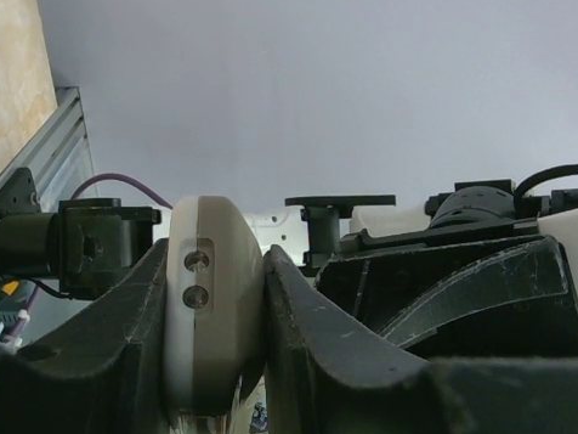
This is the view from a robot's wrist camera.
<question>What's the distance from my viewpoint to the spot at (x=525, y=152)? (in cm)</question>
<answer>78.9 cm from the camera.</answer>
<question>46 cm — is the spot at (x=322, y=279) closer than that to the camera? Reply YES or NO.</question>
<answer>YES</answer>
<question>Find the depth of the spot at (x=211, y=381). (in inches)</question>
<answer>Roughly 3.9 in from the viewpoint.</answer>
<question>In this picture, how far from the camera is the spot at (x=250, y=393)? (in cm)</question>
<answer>It's roughly 11.1 cm from the lens.</answer>
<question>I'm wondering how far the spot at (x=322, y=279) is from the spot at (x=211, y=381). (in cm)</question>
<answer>Roughly 15.6 cm in a straight line.</answer>
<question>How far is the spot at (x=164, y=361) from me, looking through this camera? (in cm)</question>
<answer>10.2 cm, roughly.</answer>
